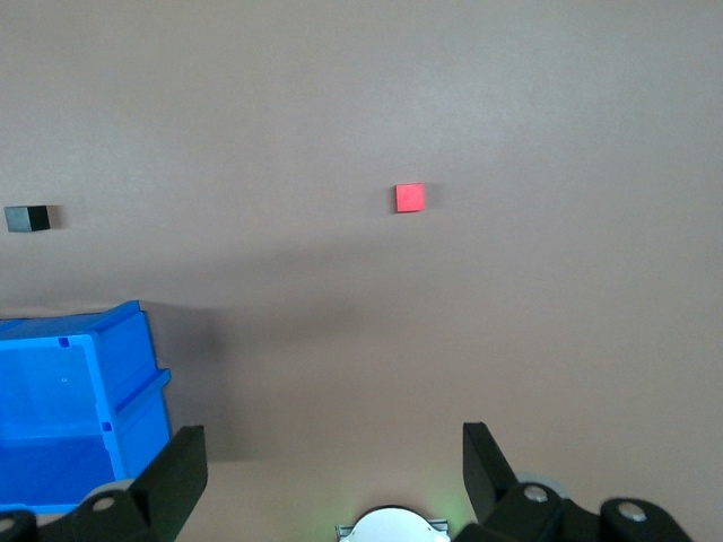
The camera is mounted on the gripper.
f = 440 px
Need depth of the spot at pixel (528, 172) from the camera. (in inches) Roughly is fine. Its depth is about 23in.
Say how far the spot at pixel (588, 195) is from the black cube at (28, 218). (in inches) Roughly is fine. About 31in.
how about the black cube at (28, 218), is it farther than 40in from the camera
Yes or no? No
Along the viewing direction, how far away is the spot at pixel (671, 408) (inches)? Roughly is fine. Depth: 25in.
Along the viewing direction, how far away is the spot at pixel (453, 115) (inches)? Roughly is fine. It's about 23in away.
